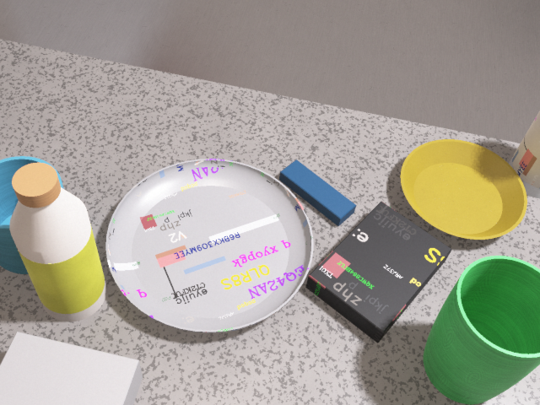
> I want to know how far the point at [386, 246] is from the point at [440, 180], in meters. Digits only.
0.126
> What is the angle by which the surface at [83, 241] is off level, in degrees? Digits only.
90
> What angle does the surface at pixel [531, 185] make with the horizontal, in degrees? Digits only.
89
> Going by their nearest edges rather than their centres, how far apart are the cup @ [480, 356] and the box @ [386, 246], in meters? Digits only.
0.029
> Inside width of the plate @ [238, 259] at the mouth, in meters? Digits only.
0.187
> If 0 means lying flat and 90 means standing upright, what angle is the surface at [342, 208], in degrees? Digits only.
1
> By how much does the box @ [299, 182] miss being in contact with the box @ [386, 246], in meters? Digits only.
0.018
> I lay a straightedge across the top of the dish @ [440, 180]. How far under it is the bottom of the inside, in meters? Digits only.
0.018
